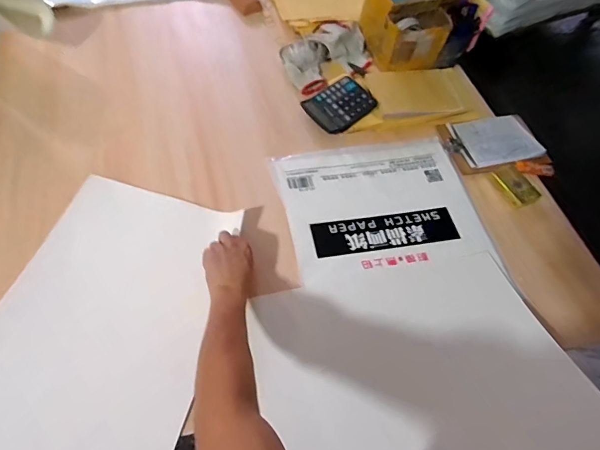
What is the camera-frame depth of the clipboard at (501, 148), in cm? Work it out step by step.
Edges: (444, 148), (537, 140)
Actual span parallel to the image plane ~ 20.9 cm
Span in the image = sqrt((537 - 444)**2 + (148 - 140)**2) = 93 px
Focal length ~ 400 px
Distance from the camera = focal length * actual span / span in the image = 400 * 20.9 / 93 = 89.9 cm
